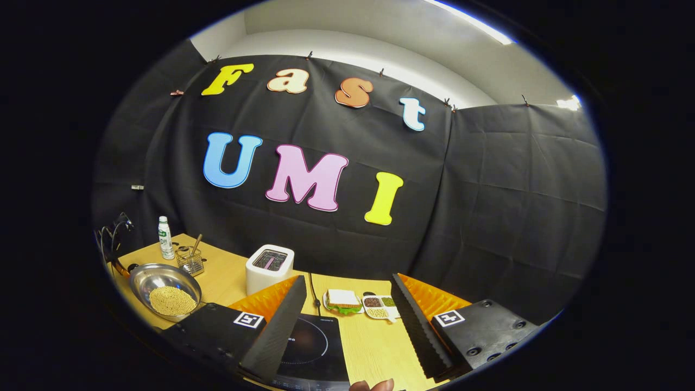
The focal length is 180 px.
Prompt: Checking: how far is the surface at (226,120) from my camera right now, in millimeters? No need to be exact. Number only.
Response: 721

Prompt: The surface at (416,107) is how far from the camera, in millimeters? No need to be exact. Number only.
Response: 1014

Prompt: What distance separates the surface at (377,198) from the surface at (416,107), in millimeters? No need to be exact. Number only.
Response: 792

